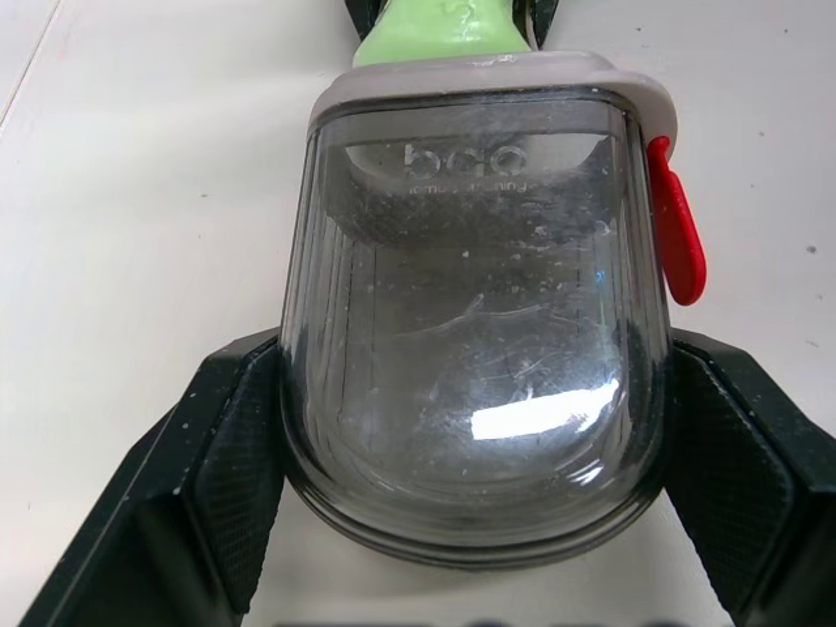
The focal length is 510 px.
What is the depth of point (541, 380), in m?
0.077
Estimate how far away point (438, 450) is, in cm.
7.5
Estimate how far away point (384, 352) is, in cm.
8.1
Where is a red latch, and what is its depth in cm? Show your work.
Position in the image: (675, 233)
Endpoints: (648, 151), (697, 301)
Apparent size = sqrt((697 - 648)**2 + (301 - 151)**2) = 158 px
True size ~ 3.1 cm
Depth = focal length * true size / apparent size = 510 * 3.1 / 158 = 10.0 cm
